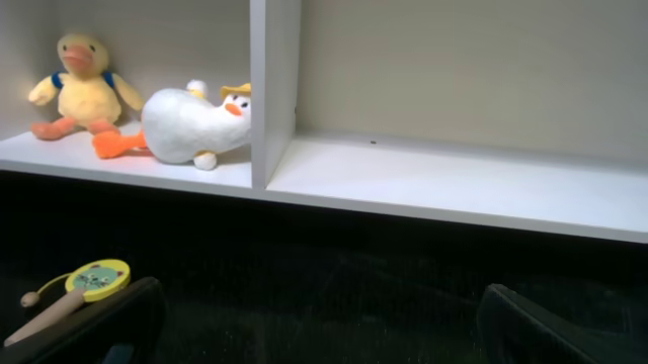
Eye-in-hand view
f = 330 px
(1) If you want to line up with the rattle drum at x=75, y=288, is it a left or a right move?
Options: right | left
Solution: left
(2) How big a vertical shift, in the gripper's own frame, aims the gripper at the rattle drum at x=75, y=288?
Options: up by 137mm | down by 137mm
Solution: down by 137mm
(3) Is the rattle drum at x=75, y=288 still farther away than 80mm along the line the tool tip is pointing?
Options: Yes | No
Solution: Yes
